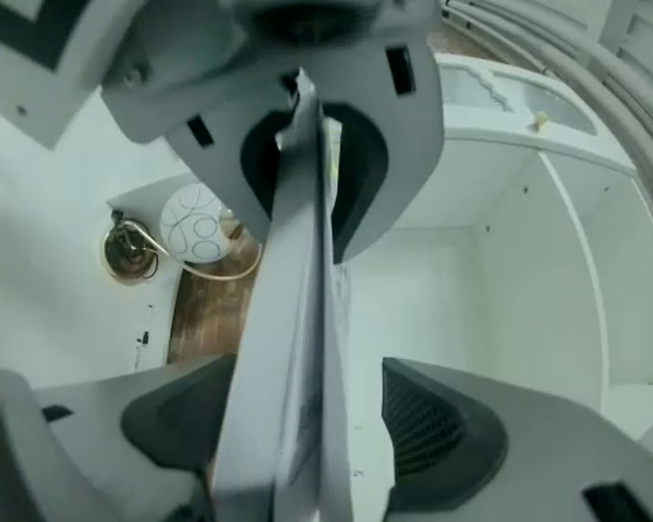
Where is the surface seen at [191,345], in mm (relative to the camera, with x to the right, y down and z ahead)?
(-362, 234, 474)

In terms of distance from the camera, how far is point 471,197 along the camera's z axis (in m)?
0.326

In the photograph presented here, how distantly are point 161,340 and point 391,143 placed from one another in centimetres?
60.9

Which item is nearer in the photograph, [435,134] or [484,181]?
[435,134]

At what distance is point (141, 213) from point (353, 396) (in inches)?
23.54

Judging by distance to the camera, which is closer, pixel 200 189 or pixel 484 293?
pixel 200 189

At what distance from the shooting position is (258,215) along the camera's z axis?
0.349 ft

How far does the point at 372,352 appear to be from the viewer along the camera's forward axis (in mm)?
376

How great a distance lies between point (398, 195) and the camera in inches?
3.71

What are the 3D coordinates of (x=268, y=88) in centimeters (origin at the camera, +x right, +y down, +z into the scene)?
(-1.9, -6.1, 5.8)

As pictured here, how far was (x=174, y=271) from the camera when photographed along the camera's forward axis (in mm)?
471

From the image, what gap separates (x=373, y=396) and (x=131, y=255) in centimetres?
60.2

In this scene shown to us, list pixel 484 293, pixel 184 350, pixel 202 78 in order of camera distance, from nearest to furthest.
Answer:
pixel 202 78 < pixel 484 293 < pixel 184 350

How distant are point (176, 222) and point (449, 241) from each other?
50.7 centimetres

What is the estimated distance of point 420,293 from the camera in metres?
0.402

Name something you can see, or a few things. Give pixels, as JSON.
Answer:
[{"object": "book", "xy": [284, 380]}]

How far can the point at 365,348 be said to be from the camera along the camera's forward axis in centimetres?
38.1

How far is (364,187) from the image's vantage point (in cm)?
9.4
